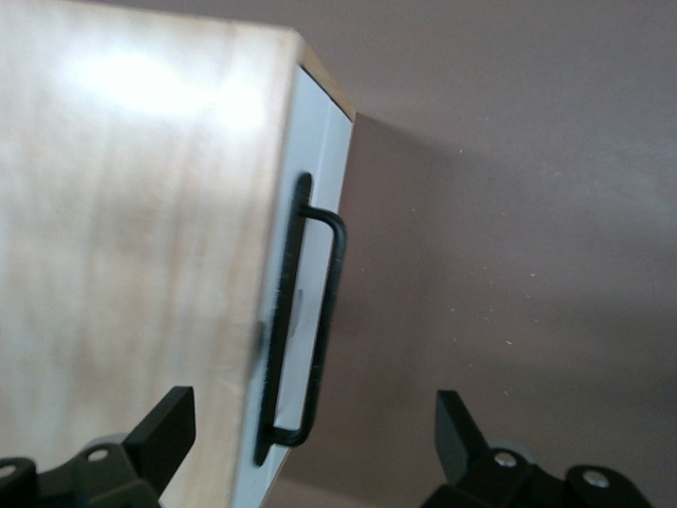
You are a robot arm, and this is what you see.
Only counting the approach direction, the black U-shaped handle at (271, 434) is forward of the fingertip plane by 3.8 inches.
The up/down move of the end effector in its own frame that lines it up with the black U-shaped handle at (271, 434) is 2.4 inches down.
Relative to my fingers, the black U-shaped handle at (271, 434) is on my left.
